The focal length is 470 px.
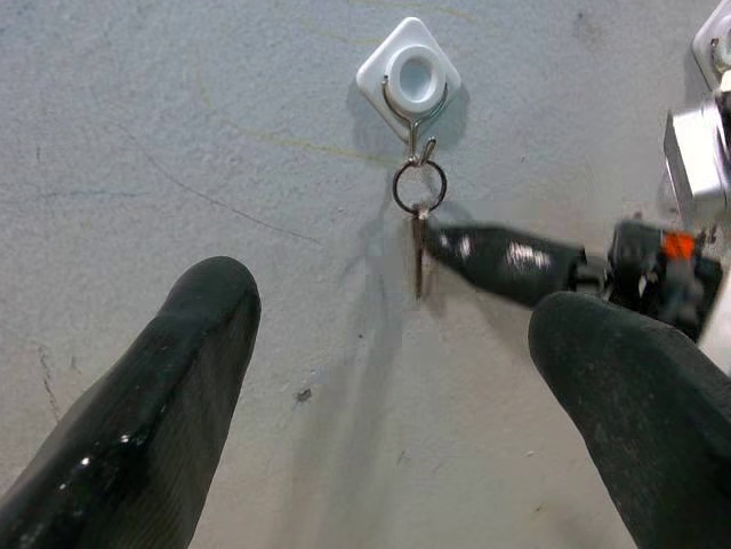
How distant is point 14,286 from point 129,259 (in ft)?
0.13

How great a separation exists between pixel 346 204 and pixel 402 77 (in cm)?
6.1

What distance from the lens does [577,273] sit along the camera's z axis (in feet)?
0.64

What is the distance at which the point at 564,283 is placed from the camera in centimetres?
19.8

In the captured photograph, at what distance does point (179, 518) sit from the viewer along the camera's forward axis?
2.64 inches

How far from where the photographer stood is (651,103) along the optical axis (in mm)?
271

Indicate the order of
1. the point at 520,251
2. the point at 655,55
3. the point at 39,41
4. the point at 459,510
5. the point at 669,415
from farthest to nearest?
the point at 459,510 → the point at 655,55 → the point at 520,251 → the point at 39,41 → the point at 669,415

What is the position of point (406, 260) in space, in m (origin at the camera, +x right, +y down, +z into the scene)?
(0.017, -0.008, 0.239)

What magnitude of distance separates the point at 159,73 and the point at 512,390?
25.9cm

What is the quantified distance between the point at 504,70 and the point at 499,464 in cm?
24.8

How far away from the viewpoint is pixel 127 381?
0.202 ft

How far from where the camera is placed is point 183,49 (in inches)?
6.84

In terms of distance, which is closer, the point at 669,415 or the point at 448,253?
the point at 669,415

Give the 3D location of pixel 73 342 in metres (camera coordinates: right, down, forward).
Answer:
(-0.122, 0.027, 0.190)

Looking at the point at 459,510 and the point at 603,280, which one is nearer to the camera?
the point at 603,280

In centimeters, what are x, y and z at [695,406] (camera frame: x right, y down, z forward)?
(4.3, 1.7, 6.3)

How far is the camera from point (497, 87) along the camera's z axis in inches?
9.02

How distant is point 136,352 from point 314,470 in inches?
8.54

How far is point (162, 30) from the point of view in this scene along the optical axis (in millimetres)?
170

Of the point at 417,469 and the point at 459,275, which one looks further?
the point at 417,469

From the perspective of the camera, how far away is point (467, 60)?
21.7 cm

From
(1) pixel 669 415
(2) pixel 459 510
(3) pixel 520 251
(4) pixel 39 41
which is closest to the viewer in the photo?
(1) pixel 669 415

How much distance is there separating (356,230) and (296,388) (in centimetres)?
8.7
